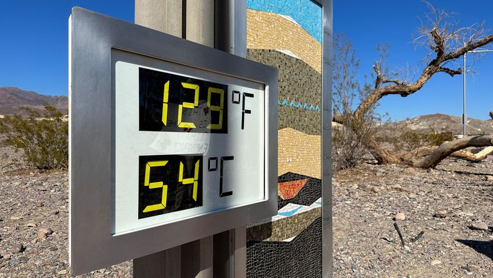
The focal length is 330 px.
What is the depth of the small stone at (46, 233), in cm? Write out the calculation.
Edge pixels: (37, 232), (52, 232)
Real size ≈ 16.9 cm
Size in pixels = 52 − 37 = 15 px
Distance from the camera = focal length × real size / size in pixels = 330 × 16.9 / 15 = 371.8 cm
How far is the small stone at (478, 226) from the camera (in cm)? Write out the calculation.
Edge pixels: (468, 226), (488, 228)
Real size ≈ 24.2 cm
Size in pixels = √((488 − 468)² + (228 − 226)²) = 20 px
Distance from the camera = focal length × real size / size in pixels = 330 × 24.2 / 20 = 399.3 cm
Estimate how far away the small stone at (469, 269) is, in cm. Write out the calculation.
Edge pixels: (461, 268), (476, 268)
Real size ≈ 14.1 cm
Size in pixels = 476 − 461 = 15 px
Distance from the camera = focal length × real size / size in pixels = 330 × 14.1 / 15 = 310.2 cm
